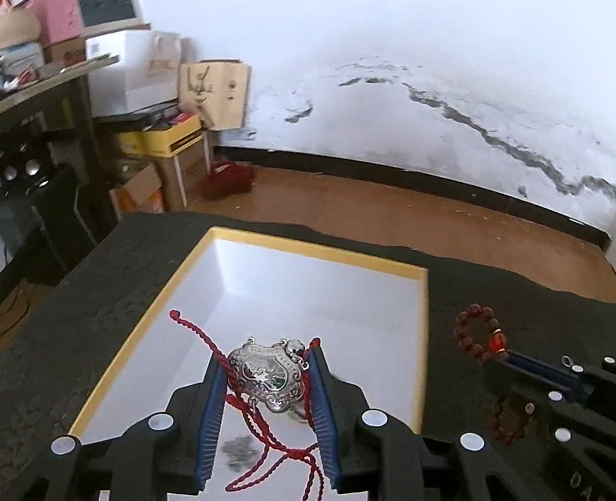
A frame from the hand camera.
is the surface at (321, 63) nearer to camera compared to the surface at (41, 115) no
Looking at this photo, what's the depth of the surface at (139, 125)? about 0.98 m
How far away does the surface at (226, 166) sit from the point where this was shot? about 1.48 m
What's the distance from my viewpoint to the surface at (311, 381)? about 0.10 m
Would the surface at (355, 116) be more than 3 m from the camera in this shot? no
